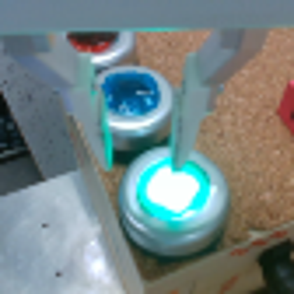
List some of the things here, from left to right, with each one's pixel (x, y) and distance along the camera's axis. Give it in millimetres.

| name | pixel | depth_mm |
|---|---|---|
| red button | [82, 40] | 291 |
| blue button | [131, 92] | 258 |
| glowing green button | [169, 194] | 215 |
| black plastic part | [278, 267] | 284 |

